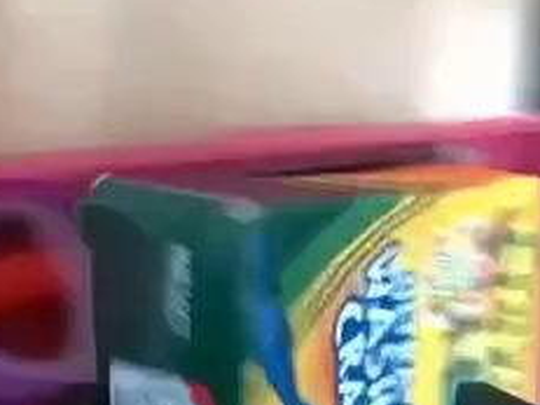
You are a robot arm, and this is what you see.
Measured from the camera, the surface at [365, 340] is 10.6 cm away.
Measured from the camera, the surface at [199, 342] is 9.2 cm away.
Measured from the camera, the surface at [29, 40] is 14.7 cm away.
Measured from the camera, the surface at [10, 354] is 12.2 cm away.
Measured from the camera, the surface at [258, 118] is 18.5 cm away.
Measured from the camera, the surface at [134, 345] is 9.6 cm away.
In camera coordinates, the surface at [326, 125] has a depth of 19.9 cm.
